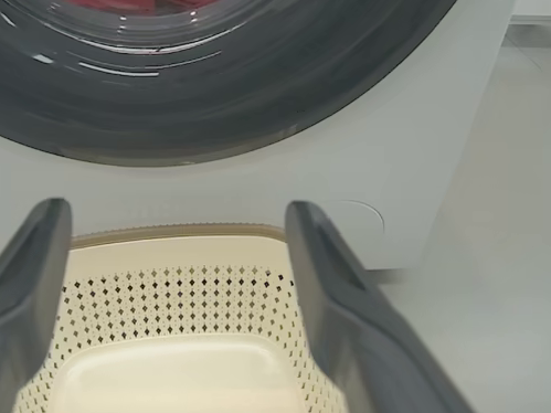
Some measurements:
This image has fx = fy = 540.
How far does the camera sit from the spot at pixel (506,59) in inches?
Roughly 42.0 in from the viewpoint.
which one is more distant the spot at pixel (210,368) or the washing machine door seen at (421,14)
The spot at pixel (210,368) is deeper.
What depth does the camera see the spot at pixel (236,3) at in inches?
Around 15.4 in.
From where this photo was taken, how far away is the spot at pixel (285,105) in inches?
Approximately 15.6 in.
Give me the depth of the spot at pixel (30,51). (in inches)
The camera is 14.0 in from the spot at pixel (30,51).
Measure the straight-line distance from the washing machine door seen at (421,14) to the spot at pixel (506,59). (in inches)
31.3 in or so.
